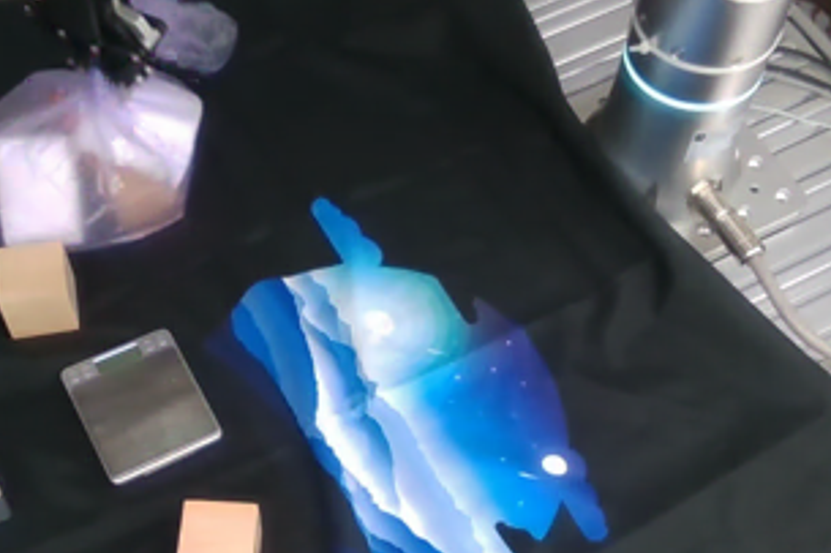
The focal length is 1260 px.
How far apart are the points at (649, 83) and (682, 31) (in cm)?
7.2
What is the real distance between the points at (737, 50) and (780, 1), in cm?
5.1
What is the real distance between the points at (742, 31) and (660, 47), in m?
0.070
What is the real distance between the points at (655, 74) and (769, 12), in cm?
11.0
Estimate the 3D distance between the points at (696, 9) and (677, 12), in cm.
1.8
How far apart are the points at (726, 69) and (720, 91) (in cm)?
2.7
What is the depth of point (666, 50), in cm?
104.4
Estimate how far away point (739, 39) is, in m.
1.013
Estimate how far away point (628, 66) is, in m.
1.104
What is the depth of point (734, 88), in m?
1.068
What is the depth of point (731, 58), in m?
1.031
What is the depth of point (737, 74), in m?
1.052
